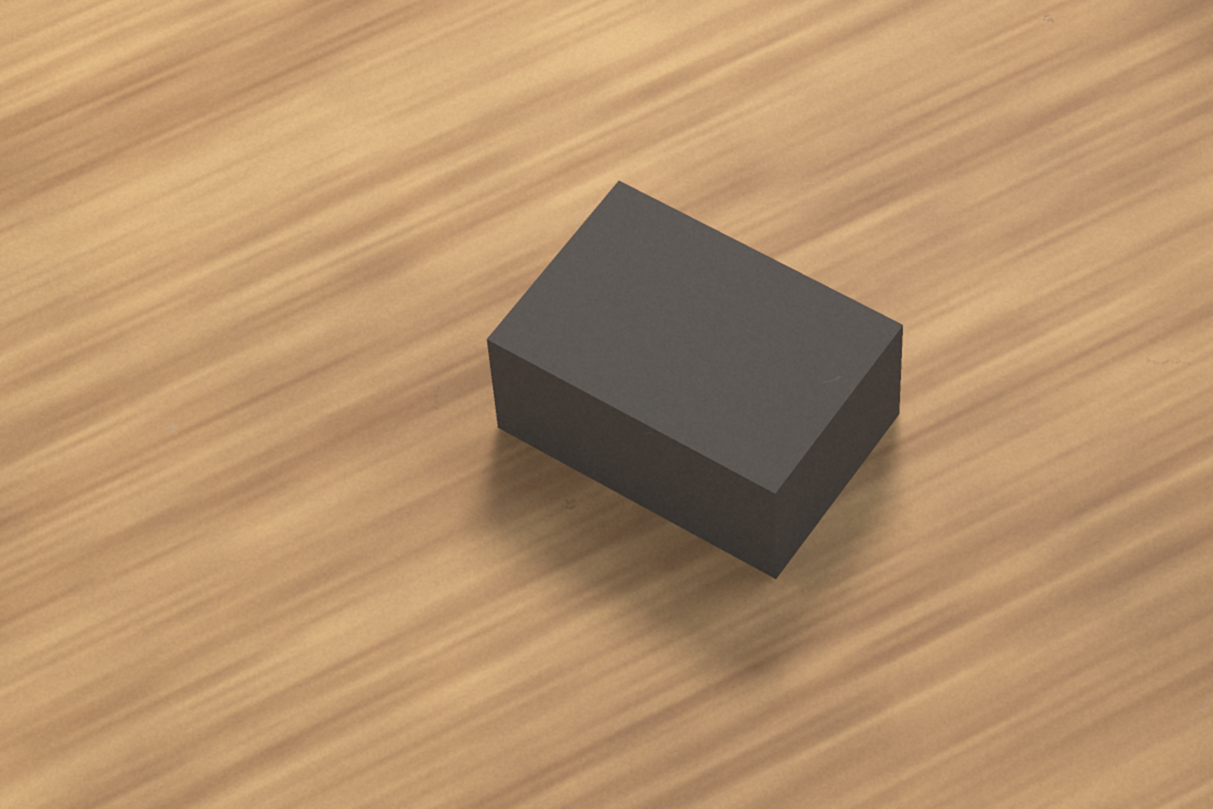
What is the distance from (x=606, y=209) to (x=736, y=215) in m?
0.044

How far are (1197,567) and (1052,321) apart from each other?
0.062 meters

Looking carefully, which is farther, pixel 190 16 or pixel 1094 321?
pixel 190 16

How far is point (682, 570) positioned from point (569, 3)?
0.467 ft

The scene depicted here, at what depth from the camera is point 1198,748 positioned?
642 millimetres

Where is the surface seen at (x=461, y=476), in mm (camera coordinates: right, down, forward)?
(-28, 14, 682)

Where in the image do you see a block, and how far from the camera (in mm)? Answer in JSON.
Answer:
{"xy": [697, 377], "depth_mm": 656}

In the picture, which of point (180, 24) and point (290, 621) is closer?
point (290, 621)

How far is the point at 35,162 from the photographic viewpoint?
2.395 ft

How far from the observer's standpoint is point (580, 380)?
657 mm

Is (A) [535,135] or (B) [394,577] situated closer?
(B) [394,577]

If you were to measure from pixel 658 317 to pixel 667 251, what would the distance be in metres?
0.016

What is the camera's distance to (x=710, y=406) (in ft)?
2.141

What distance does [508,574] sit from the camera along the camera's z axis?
66.9 centimetres

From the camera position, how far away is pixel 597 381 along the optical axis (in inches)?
25.86

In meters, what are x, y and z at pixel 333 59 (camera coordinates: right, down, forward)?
(-0.057, -0.072, 0.742)

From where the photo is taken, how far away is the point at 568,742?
649 mm

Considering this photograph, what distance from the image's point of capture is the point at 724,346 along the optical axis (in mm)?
660
